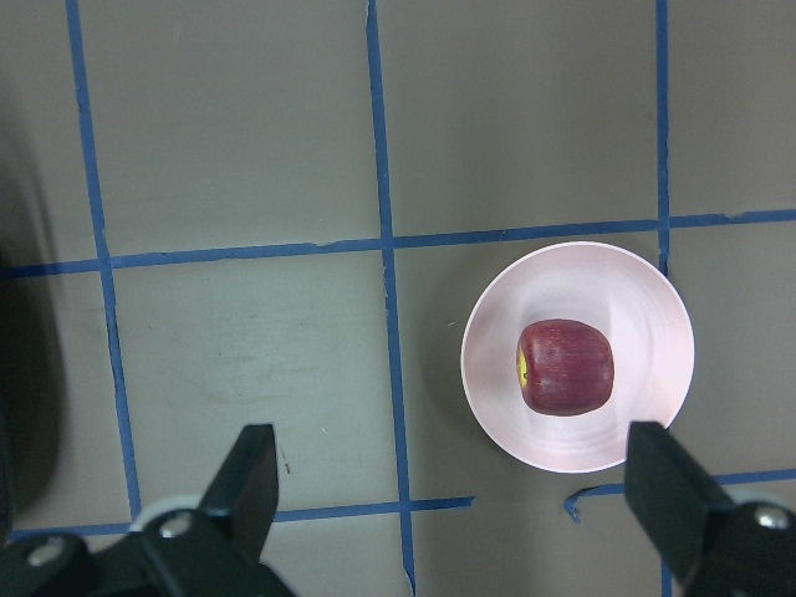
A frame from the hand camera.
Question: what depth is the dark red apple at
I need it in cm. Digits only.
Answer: 43

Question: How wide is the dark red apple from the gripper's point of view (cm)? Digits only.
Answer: 7

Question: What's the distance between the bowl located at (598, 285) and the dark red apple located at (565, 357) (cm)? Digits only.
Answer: 10

